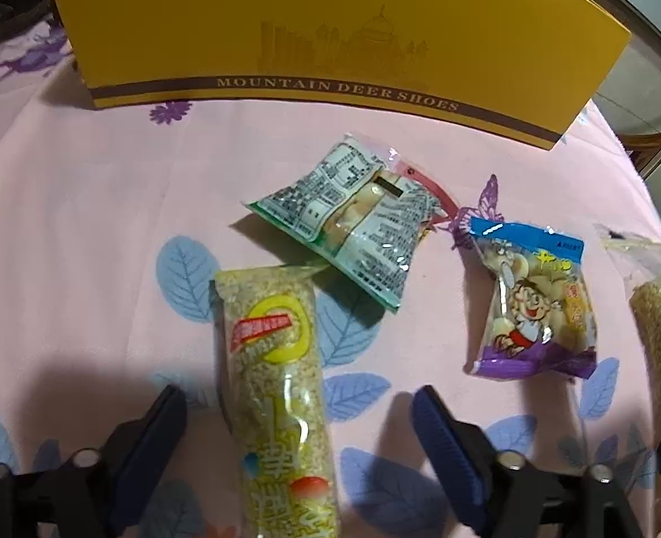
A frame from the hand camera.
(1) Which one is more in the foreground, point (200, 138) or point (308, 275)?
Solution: point (308, 275)
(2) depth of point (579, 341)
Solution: 12 cm
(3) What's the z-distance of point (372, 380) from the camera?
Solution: 13 cm
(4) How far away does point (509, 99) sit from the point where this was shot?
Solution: 18 cm
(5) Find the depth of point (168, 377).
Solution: 12 cm
